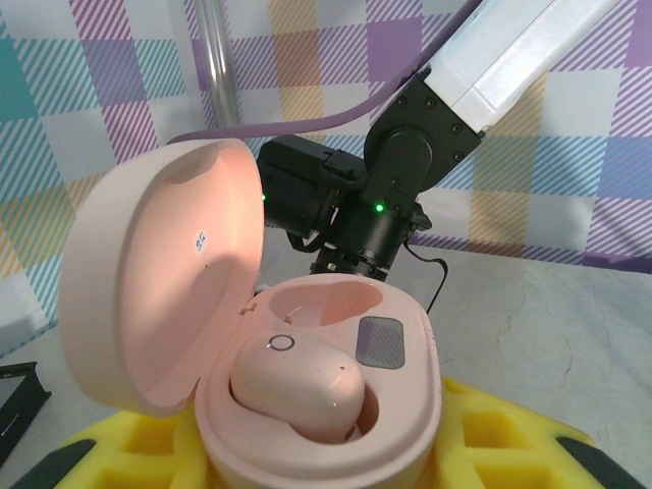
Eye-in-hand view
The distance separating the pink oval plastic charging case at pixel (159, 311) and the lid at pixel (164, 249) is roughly 1.1 cm.
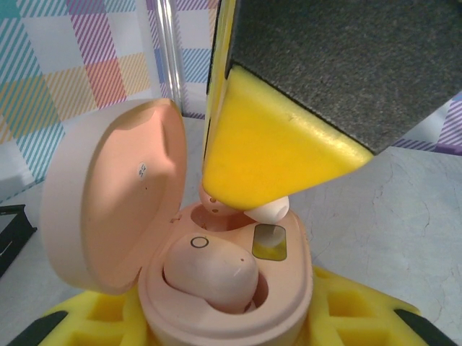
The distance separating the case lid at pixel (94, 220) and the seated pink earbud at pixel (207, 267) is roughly 2.9 cm.
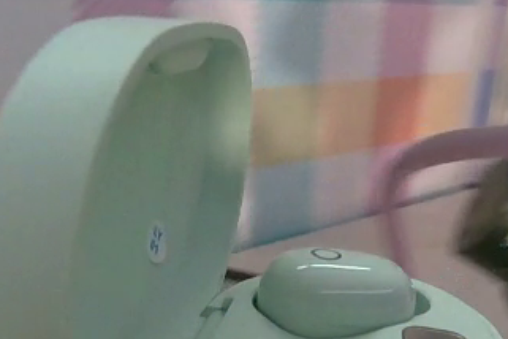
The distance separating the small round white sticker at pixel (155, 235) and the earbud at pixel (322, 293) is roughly 2.3 cm.
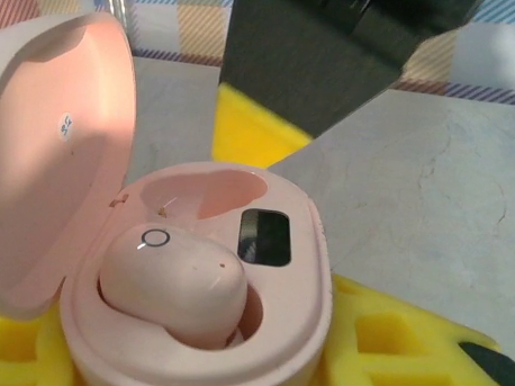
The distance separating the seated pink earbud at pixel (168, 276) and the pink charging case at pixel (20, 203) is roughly 2.6 cm.
